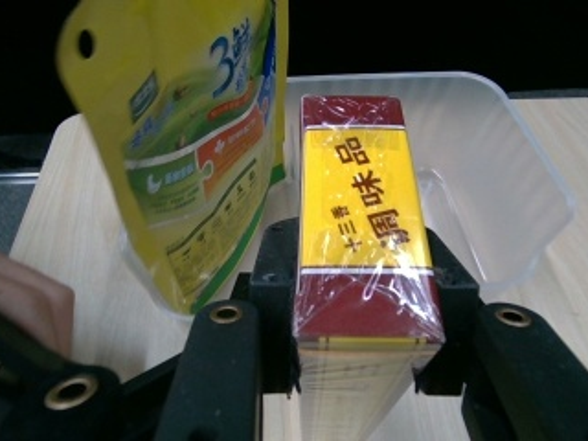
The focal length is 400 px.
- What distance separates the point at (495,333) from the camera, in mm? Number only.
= 65
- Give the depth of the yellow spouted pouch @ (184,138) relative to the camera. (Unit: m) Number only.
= 0.17
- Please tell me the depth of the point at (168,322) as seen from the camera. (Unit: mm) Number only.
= 266
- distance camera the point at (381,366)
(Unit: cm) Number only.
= 7
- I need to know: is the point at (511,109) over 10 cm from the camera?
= yes
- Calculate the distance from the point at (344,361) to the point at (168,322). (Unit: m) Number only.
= 0.22
